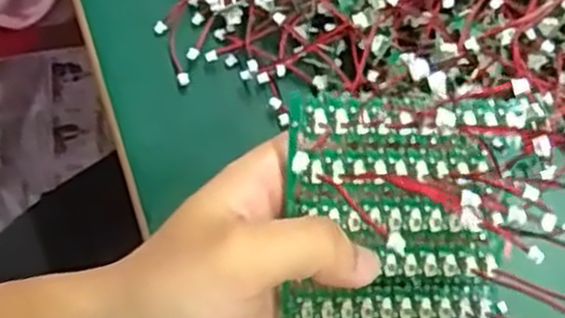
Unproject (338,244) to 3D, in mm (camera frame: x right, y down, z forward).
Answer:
(19, 29, 258)

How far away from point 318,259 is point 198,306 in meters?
0.04

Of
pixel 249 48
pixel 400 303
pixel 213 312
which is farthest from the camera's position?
pixel 249 48

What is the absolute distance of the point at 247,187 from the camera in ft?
0.89

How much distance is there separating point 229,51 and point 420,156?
114 mm

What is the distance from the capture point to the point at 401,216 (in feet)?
0.91

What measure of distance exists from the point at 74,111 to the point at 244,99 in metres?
0.68

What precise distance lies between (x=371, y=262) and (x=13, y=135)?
0.81 meters

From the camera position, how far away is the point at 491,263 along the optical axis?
285 millimetres

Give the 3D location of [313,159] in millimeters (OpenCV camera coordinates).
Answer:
(11, 0, 269)

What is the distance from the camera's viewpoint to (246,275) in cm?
25.0

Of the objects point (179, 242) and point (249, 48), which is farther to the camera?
point (249, 48)

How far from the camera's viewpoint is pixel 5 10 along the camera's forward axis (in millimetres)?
623

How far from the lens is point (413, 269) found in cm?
28.2

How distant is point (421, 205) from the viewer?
278 mm

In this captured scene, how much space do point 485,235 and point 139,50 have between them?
180 mm

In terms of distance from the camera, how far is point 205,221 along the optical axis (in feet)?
0.85

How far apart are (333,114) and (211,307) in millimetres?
78

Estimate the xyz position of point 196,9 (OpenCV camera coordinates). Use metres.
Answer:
(-0.039, -0.068, 0.355)

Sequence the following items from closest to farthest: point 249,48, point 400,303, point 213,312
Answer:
point 213,312 < point 400,303 < point 249,48

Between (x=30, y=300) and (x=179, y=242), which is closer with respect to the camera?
(x=179, y=242)

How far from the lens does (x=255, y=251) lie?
0.815ft
